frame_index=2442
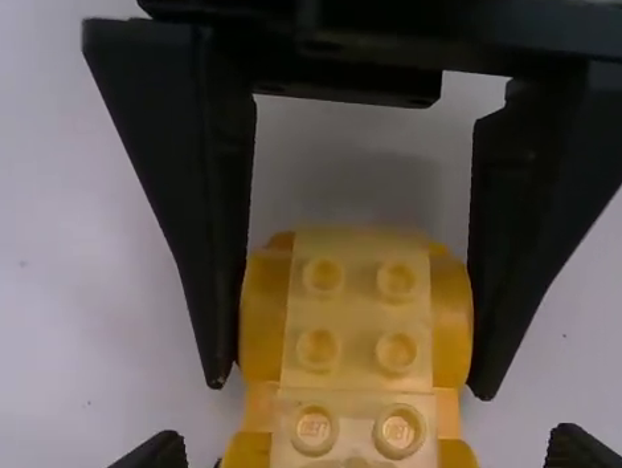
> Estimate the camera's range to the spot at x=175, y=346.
approx. 5.9 inches
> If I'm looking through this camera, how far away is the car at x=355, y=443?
approx. 3.8 inches
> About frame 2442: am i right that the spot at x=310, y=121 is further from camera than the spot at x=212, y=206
yep
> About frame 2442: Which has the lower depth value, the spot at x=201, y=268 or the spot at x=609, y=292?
the spot at x=201, y=268
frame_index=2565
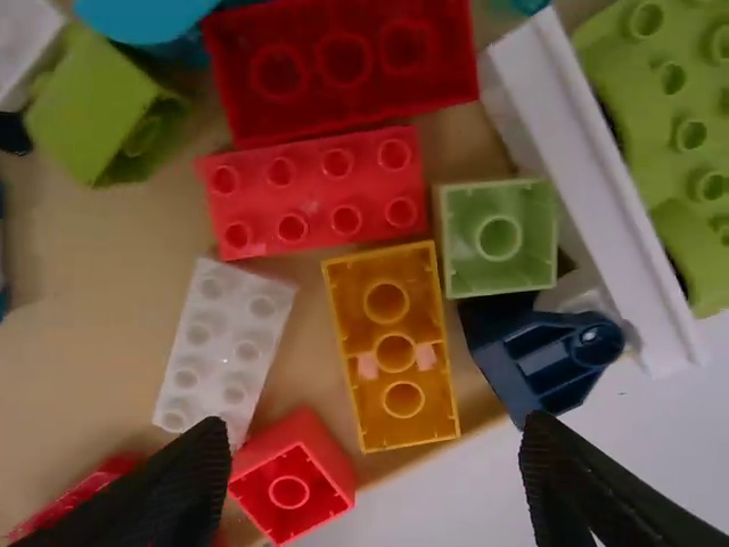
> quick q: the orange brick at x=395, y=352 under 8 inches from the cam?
yep
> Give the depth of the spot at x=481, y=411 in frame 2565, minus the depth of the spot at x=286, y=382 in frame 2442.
2.2 inches
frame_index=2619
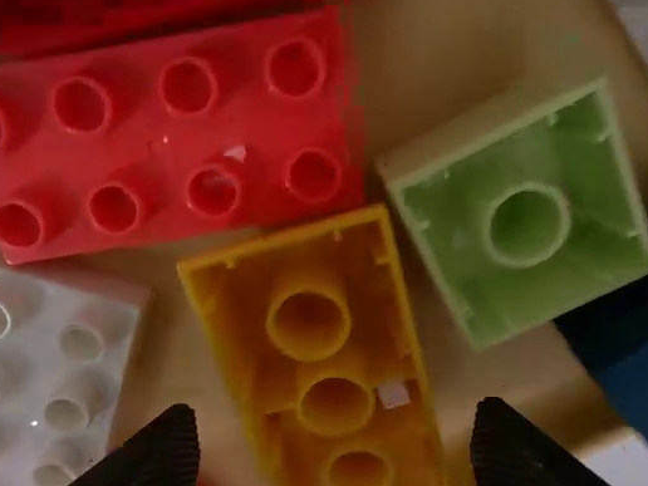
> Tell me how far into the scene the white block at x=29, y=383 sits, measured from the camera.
approx. 3.8 inches
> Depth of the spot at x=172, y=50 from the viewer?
approx. 2.9 inches
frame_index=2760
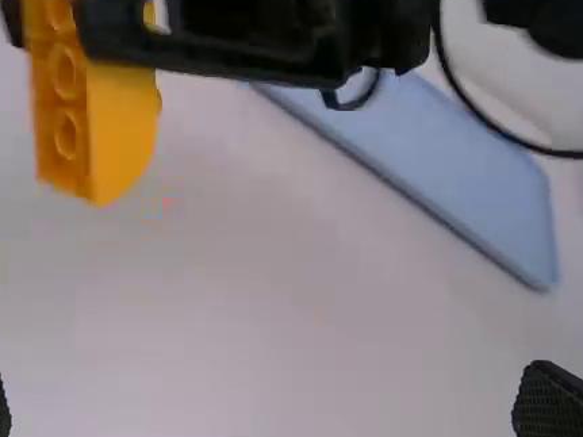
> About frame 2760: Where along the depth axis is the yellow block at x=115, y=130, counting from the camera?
approx. 5.2 inches
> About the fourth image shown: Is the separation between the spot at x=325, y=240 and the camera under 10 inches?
nope
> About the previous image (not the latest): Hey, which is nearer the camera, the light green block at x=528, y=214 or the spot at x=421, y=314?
the light green block at x=528, y=214
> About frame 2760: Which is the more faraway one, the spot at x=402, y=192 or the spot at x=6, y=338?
the spot at x=402, y=192
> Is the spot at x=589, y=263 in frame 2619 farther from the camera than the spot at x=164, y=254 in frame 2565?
nope
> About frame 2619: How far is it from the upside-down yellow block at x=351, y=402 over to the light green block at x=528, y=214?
approx. 1.8 inches
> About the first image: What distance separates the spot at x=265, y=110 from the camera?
approx. 7.6 inches
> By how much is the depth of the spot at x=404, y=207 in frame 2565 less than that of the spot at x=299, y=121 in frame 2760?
14.1 inches
